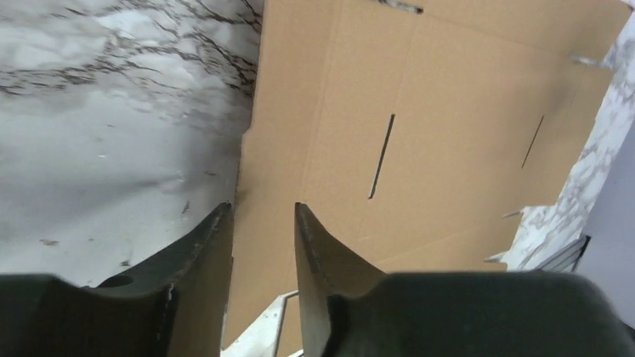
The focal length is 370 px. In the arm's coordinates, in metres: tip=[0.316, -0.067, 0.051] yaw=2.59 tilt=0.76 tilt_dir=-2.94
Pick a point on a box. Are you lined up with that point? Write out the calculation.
Box: pixel (428, 100)
Going straight down, the gripper lands at: (220, 179)
Offset right in the image ≈ 0.158 m
Offset up in the image ≈ 0.020 m
Image right, in the arm's axes = (cos(yaw), sin(yaw)) = (cos(2.59), sin(2.59)) = (-0.852, 0.524)
Image up, in the arm's axes = (-sin(yaw), cos(yaw)) = (-0.524, -0.852)
Move = offset right * image right + offset up * image up = 0.158 * (-0.852, 0.524) + 0.020 * (-0.524, -0.852) = (-0.145, 0.066) m
Target = tip + move = (0.316, -0.067) + (-0.145, 0.066) = (0.171, -0.001) m
Distance to move = sqrt((-0.145)^2 + 0.066^2) = 0.159 m
Lined up (within 0.02 m)? 0.159 >= 0.02, so no
